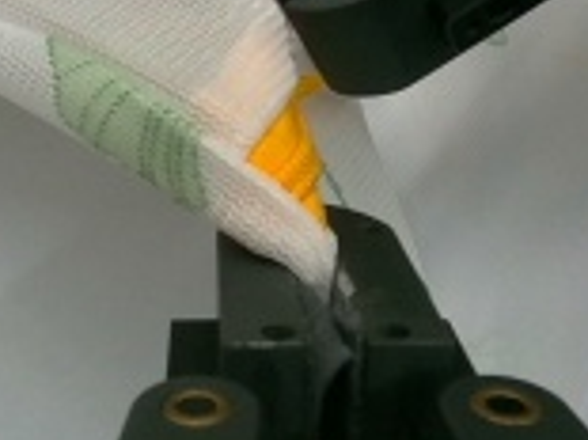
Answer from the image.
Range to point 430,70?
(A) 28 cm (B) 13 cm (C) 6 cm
B
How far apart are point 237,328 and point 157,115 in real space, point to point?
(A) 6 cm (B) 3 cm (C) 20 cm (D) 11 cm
B
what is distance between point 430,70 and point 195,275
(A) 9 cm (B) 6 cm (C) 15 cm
B
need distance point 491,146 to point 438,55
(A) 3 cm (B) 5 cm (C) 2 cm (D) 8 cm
D
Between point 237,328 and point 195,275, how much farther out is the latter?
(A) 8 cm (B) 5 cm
A
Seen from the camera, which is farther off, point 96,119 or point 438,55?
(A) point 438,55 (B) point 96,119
A
